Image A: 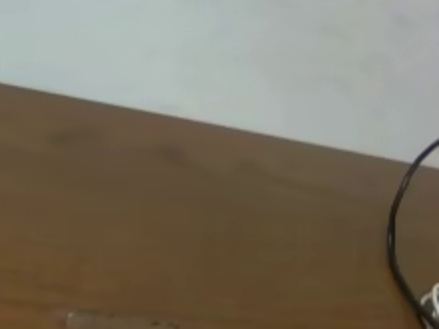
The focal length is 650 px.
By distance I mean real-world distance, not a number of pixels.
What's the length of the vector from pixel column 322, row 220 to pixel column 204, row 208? approx 3.8 inches
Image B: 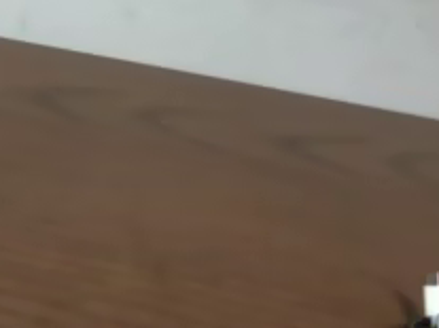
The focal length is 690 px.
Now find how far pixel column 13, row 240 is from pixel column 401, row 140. ~14.6 inches
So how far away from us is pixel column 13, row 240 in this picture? The depth is 14.6 inches.
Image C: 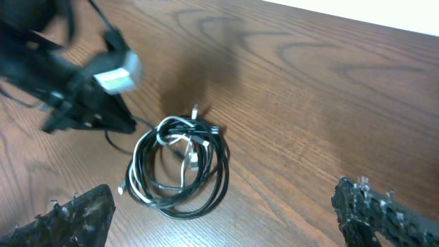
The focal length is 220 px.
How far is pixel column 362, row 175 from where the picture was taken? Its depth is about 11.0 inches.
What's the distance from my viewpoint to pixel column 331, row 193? Approximately 11.1 inches.
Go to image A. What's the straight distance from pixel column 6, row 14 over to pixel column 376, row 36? Around 13.0 inches, point to point.
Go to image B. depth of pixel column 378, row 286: Estimated at 16.9 inches.
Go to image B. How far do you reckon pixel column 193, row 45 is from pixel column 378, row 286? About 11.2 inches.
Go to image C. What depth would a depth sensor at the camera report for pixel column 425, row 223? It's about 2.4 inches away.
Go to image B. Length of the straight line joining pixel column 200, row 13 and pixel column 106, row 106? Approximately 5.2 inches.
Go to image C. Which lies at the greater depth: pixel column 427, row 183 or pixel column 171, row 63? Pixel column 171, row 63.
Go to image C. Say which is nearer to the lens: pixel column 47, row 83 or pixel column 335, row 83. Pixel column 47, row 83.
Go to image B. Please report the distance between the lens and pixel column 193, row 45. Somewhere near 24.3 inches.
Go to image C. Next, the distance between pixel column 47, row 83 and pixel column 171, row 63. Around 10.3 inches.
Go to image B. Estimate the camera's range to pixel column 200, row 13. I'd say 23.8 inches.
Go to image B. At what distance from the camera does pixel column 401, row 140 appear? It's 24.5 inches away.
